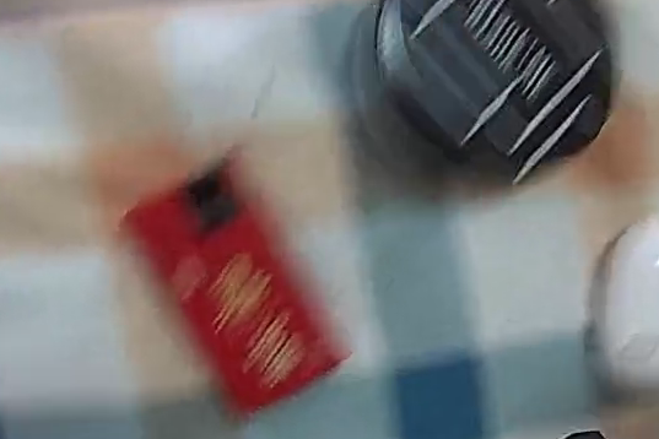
Do you know how wide the red lighter-like box is? No need to be exact. Say it as you would aloud.
=> Three centimetres.
I'd like the real length of the red lighter-like box, please. No need to be exact. Say it as you would aloud.
=> Six centimetres.
